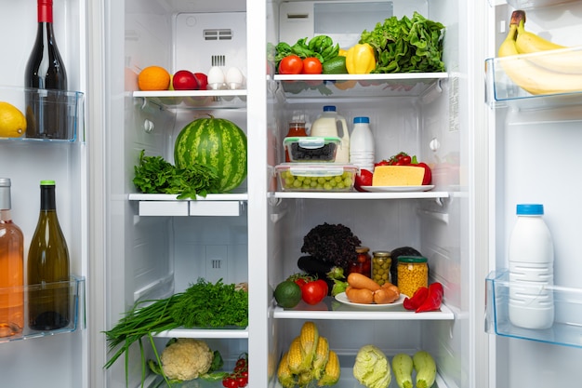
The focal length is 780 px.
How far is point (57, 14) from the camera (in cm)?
167.9
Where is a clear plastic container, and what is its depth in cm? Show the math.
Pixel: (316, 177)
Edges: (275, 172), (354, 178)
Span in pixels = sqrt((354 - 275)^2 + (178 - 172)^2) = 79 px
Real span ≈ 19.0 cm
Distance from the camera = focal length * real span / span in pixels = 780 * 19.0 / 79 = 187.6 cm
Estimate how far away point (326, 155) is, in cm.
187.5
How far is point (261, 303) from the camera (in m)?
1.727
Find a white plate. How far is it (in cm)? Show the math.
Pixel: (369, 306)
Edges: (336, 300), (402, 303)
Span in pixels = sqrt((402 - 336)^2 + (303 - 300)^2) = 66 px
Real span ≈ 16.4 cm
Distance from the camera = focal length * real span / span in pixels = 780 * 16.4 / 66 = 193.8 cm
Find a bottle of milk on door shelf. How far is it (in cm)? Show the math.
Pixel: (531, 270)
Edges: (530, 204), (532, 327)
Span in pixels = sqrt((532 - 530)^2 + (327 - 204)^2) = 123 px
Real span ≈ 23.8 cm
Distance from the camera = focal length * real span / span in pixels = 780 * 23.8 / 123 = 150.9 cm
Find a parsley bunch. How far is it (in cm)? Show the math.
Pixel: (174, 178)
Edges: (135, 172), (218, 184)
Span in pixels = sqrt((218 - 135)^2 + (184 - 172)^2) = 84 px
Real span ≈ 20.0 cm
Distance from the camera = focal length * real span / span in pixels = 780 * 20.0 / 84 = 185.7 cm
